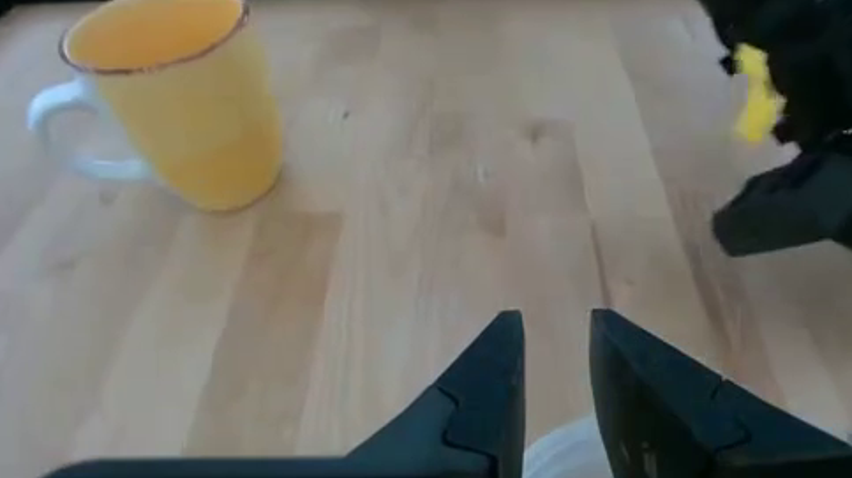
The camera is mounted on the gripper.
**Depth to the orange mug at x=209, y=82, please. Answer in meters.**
around 0.27 m

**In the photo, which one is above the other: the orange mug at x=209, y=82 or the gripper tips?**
the orange mug at x=209, y=82

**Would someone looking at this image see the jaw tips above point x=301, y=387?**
yes

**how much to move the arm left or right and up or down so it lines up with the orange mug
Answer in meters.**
left 0.15 m / up 0.03 m

